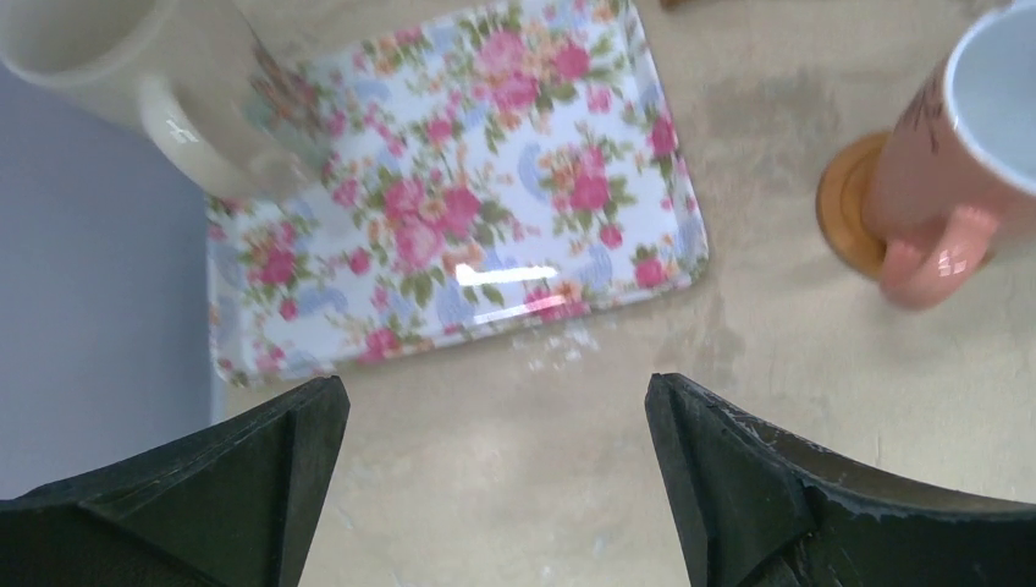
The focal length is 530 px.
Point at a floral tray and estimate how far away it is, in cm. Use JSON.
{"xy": [501, 219], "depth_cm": 31.6}
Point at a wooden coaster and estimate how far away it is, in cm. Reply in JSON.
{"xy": [858, 247], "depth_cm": 27.4}
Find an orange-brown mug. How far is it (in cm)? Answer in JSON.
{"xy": [951, 196], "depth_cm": 19.7}
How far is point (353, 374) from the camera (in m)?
0.313
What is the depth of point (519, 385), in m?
0.295
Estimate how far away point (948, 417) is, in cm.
25.4
